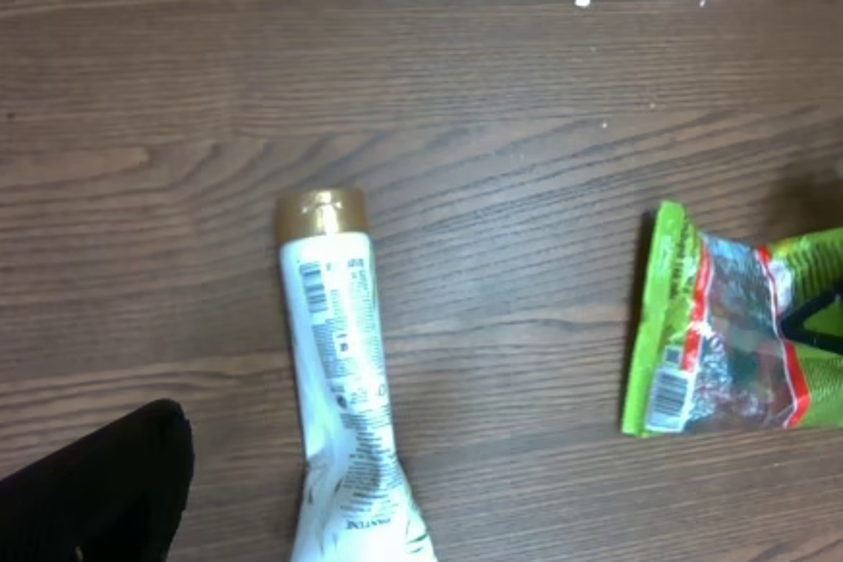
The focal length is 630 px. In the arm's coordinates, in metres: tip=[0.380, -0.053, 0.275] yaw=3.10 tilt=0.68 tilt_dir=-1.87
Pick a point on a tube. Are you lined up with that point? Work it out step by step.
Tube: pixel (362, 524)
Where the gripper would land, going straight down: (413, 364)
Gap right in the image ≈ -0.024 m
Gap up in the image ≈ -0.075 m
Image right, in the arm's axes = (cos(yaw), sin(yaw)) = (cos(3.10), sin(3.10)) = (-0.999, 0.042)
Image up, in the arm's axes = (-sin(yaw), cos(yaw)) = (-0.042, -0.999)
Move = gap right * image right + gap up * image up = -0.024 * (-0.999, 0.042) + (-0.075) * (-0.042, -0.999) = (0.027, 0.074) m
Target = tip + move = (0.380, -0.053) + (0.027, 0.074) = (0.407, 0.021) m
Distance to move = sqrt(0.027^2 + 0.074^2) = 0.079 m
Lined up (within 0.02 m)? 0.079 >= 0.02, so no
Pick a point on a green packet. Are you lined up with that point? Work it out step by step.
Green packet: pixel (724, 375)
Where the gripper would land, going straight down: (413, 364)
Gap right in the image ≈ 0.184 m
Gap up in the image ≈ -0.005 m
Image right, in the arm's axes = (cos(yaw), sin(yaw)) = (cos(3.10), sin(3.10)) = (-0.999, 0.042)
Image up, in the arm's axes = (-sin(yaw), cos(yaw)) = (-0.042, -0.999)
Move = gap right * image right + gap up * image up = 0.184 * (-0.999, 0.042) + (-0.005) * (-0.042, -0.999) = (-0.184, 0.013) m
Target = tip + move = (0.380, -0.053) + (-0.184, 0.013) = (0.196, -0.040) m
Distance to move = sqrt((-0.184)^2 + 0.013^2) = 0.184 m
Lined up (within 0.02 m)? 0.184 >= 0.02, so no
